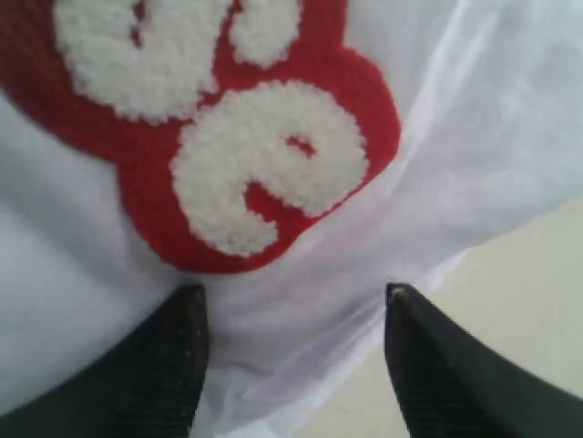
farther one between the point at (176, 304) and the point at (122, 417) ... point at (176, 304)
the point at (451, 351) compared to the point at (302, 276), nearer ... point at (451, 351)
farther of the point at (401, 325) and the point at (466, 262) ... point at (466, 262)
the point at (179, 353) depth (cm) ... 9.6
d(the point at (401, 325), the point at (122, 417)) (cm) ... 6.2
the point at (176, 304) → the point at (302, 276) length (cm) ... 4.3
